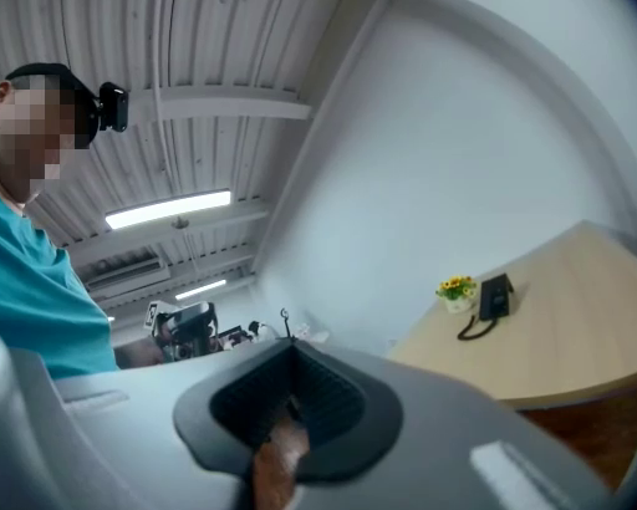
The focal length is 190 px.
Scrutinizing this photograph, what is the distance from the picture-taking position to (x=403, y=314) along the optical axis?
1.470m

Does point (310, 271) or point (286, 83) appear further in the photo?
point (310, 271)

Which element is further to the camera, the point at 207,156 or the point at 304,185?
the point at 304,185

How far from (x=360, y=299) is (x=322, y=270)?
22.32 inches

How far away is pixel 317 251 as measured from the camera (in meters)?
2.173

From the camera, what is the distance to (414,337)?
0.762m

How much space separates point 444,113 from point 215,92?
1.547 meters

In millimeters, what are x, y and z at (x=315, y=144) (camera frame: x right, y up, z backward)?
(-9, 1072, -1682)

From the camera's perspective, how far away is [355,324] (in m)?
1.993

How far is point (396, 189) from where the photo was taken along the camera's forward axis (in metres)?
1.243

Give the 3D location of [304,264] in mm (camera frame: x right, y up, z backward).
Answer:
(-188, -124, -2489)

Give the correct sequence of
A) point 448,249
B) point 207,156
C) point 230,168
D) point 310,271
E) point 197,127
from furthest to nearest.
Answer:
point 310,271
point 230,168
point 207,156
point 197,127
point 448,249

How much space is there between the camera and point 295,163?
1834 millimetres

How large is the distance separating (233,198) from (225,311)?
3.247 m

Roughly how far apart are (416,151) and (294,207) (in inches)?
61.27

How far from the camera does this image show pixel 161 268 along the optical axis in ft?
7.540

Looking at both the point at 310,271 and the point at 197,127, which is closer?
the point at 197,127

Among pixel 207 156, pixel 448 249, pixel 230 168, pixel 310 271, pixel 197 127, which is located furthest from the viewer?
pixel 310 271

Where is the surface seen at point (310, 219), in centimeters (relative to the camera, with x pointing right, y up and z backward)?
(-8.7, 40.3, -210.7)

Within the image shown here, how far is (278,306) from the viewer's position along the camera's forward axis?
381.5 centimetres

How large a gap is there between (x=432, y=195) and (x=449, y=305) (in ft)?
2.189

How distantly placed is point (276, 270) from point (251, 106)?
8.591 ft

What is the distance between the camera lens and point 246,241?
3.834m
